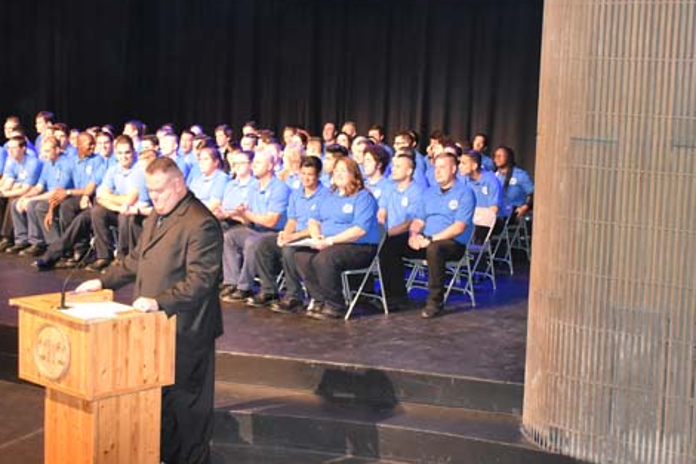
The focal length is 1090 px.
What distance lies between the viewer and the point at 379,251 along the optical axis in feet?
25.4

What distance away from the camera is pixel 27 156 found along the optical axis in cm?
977

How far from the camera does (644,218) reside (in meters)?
5.08

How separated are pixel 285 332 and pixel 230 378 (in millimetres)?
664

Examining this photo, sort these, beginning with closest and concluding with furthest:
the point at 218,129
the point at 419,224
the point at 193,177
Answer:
the point at 419,224 → the point at 193,177 → the point at 218,129

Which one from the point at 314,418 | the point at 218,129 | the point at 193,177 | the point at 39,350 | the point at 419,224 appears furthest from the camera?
the point at 218,129

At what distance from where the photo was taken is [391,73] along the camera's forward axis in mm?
13367

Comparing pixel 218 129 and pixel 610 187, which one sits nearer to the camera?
pixel 610 187

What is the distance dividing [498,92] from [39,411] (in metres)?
7.74

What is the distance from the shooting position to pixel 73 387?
4607mm

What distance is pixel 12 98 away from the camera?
48.2 feet

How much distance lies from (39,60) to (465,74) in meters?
6.02

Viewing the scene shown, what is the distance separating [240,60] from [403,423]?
31.8 ft

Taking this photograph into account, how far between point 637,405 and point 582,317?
475mm

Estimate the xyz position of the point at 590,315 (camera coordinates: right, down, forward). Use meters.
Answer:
(1.16, 0.40, 5.26)

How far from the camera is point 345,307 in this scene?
7495 millimetres

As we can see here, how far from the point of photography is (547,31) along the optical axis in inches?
213

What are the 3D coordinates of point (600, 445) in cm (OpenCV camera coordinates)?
(120, 102, 526)

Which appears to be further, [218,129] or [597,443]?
[218,129]

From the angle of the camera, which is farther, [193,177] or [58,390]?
[193,177]

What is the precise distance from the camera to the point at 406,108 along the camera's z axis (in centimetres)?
1334

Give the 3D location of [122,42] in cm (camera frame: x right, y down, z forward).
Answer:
(-318, -267, 1520)

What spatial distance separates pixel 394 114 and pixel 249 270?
5.89 m
